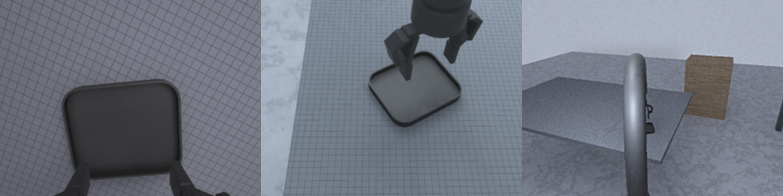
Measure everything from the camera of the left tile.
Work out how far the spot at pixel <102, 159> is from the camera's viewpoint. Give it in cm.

21.4 centimeters

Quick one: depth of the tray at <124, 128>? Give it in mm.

206 millimeters

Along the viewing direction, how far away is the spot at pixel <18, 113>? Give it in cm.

20.7 centimeters

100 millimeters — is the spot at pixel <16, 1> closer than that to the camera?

nope

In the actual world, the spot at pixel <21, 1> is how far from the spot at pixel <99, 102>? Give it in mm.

121 millimeters

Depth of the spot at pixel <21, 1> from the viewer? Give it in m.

0.185 meters

